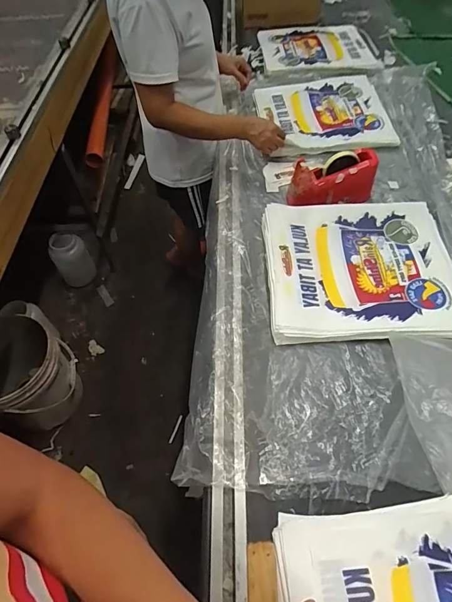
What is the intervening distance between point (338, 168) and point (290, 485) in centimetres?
65.5

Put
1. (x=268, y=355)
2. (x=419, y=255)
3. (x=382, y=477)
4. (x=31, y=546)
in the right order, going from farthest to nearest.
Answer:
(x=419, y=255) > (x=268, y=355) > (x=382, y=477) > (x=31, y=546)

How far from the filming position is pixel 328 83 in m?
1.125

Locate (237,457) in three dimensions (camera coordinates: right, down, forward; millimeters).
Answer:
(18, 242, 569)

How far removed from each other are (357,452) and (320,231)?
457 mm

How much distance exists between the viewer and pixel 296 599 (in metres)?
0.464

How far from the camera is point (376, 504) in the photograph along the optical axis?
543 millimetres

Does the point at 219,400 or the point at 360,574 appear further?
the point at 219,400

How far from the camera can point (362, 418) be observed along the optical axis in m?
0.612

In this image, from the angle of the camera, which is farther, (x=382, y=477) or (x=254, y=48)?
(x=254, y=48)

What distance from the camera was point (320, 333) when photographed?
68.5cm

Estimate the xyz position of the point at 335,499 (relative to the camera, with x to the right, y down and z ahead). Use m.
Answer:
(0.160, 0.292, 0.539)

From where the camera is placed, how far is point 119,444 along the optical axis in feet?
4.543

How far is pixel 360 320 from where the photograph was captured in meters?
0.695

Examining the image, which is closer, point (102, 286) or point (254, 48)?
point (254, 48)

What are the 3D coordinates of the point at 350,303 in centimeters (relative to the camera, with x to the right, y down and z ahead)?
(24.3, 0.6, 71.9)

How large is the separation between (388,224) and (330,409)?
1.468ft

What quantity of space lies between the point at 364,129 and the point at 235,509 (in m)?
0.989

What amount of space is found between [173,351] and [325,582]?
1.129 metres

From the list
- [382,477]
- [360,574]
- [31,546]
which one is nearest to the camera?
[31,546]

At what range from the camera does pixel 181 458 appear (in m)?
0.605

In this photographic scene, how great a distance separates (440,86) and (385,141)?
345 mm

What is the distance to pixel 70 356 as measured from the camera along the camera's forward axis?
1392 mm
